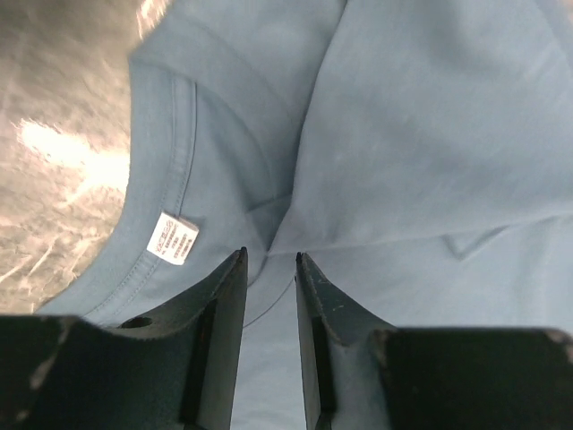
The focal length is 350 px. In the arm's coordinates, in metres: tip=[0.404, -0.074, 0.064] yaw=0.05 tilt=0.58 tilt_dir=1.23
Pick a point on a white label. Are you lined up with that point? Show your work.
White label: pixel (174, 236)
Going straight down, the gripper lands at: (254, 219)
Gap right in the image ~ -0.043 m
Gap up in the image ~ -0.007 m
Image right, in the arm's axes = (cos(yaw), sin(yaw)) = (cos(0.05), sin(0.05)) = (0.999, 0.050)
Image up, in the arm's axes = (-sin(yaw), cos(yaw)) = (-0.050, 0.999)
Move = gap right * image right + gap up * image up = -0.043 * (0.999, 0.050) + (-0.007) * (-0.050, 0.999) = (-0.043, -0.009) m
Target = tip + move = (0.404, -0.074) + (-0.043, -0.009) = (0.361, -0.083) m
Length of the move = sqrt((-0.043)**2 + (-0.009)**2) = 0.044 m
Lined up (within 0.02 m)? 0.044 >= 0.02, so no
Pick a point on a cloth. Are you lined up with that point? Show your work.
Cloth: pixel (387, 138)
Going straight down, the gripper lands at: (254, 219)
Gap right in the image ~ 0.074 m
Gap up in the image ~ 0.043 m
Image right, in the arm's axes = (cos(yaw), sin(yaw)) = (cos(0.05), sin(0.05)) = (0.999, 0.050)
Image up, in the arm's axes = (-sin(yaw), cos(yaw)) = (-0.050, 0.999)
Move = gap right * image right + gap up * image up = 0.074 * (0.999, 0.050) + 0.043 * (-0.050, 0.999) = (0.072, 0.047) m
Target = tip + move = (0.404, -0.074) + (0.072, 0.047) = (0.476, -0.027) m
Length of the move = sqrt(0.072**2 + 0.047**2) = 0.086 m
Lined up (within 0.02 m)? 0.086 >= 0.02, so no
